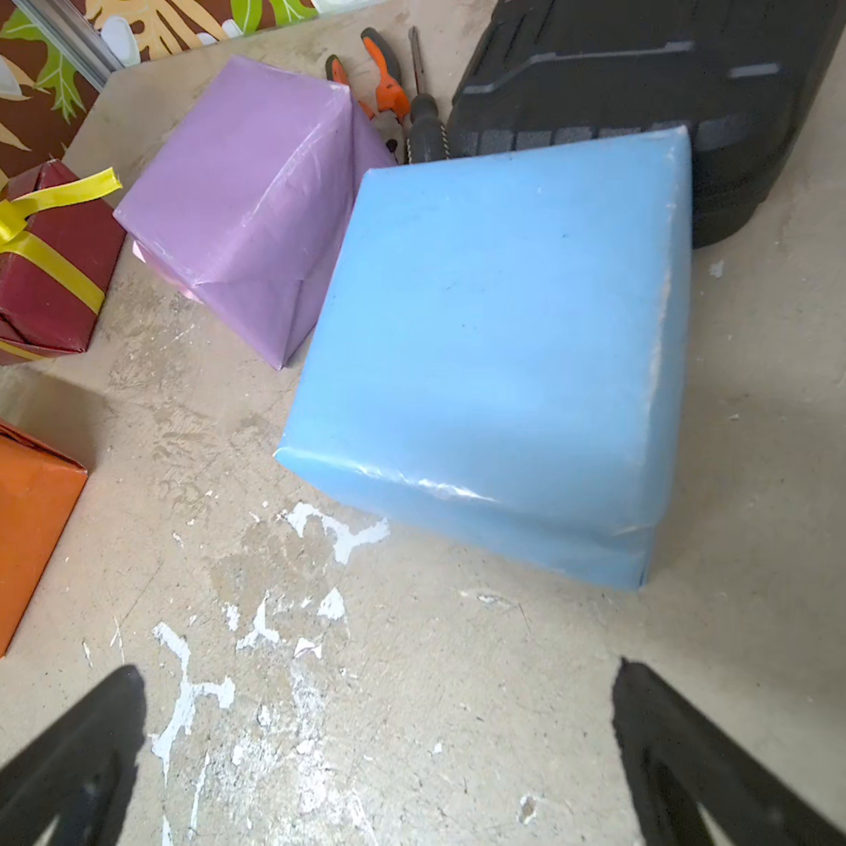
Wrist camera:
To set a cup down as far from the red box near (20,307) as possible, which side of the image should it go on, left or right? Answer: right
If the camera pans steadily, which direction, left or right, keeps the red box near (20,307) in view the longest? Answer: left
